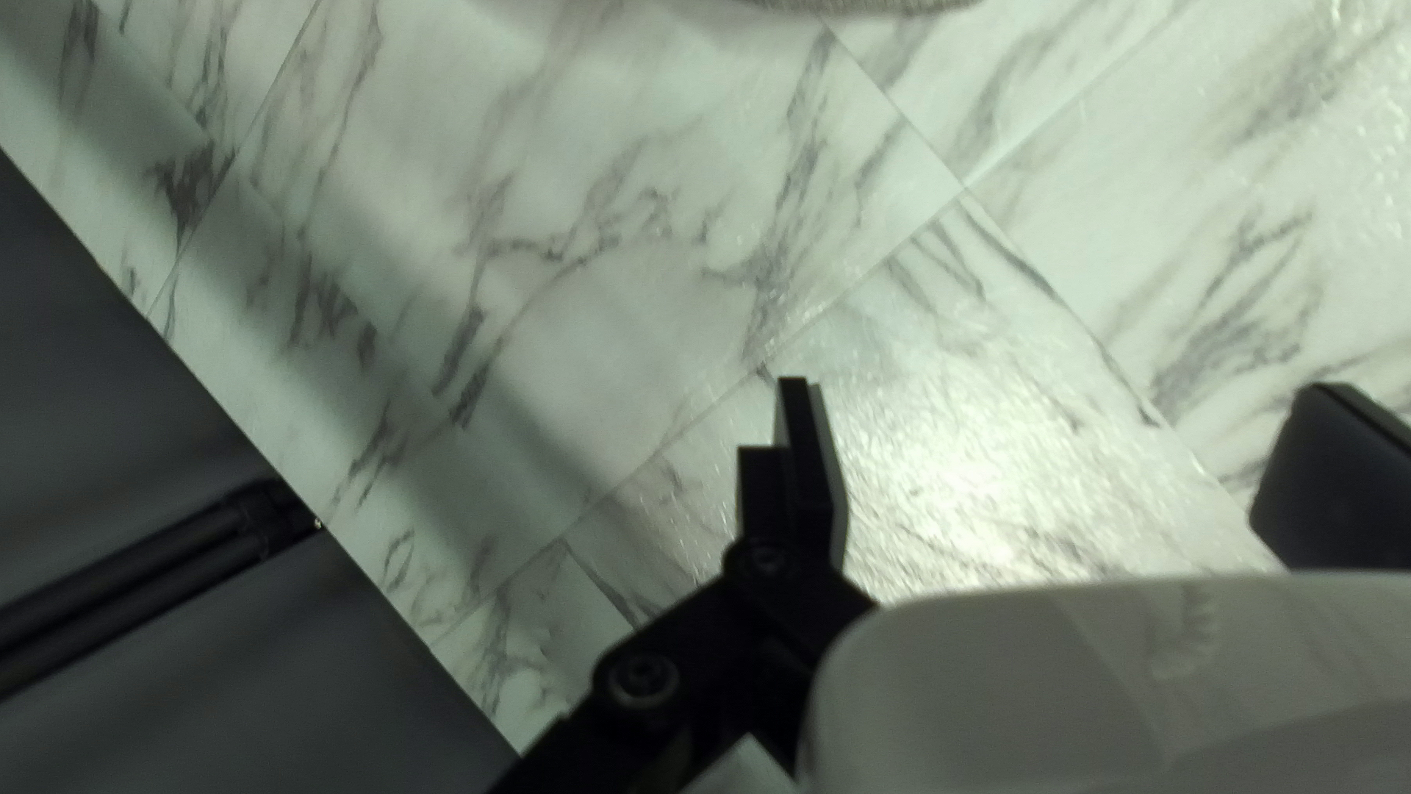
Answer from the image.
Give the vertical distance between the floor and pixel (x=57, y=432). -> 2.9 inches
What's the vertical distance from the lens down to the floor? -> 14.5 inches
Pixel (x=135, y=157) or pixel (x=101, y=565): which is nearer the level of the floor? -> Pixel (x=135, y=157)
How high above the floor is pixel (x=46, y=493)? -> 4.1 inches
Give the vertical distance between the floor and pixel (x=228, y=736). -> 4.6 inches
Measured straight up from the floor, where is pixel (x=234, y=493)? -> 0.7 inches
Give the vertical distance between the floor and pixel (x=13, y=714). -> 7.2 inches
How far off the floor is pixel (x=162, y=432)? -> 0.9 inches
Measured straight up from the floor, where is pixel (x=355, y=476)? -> 0.0 inches
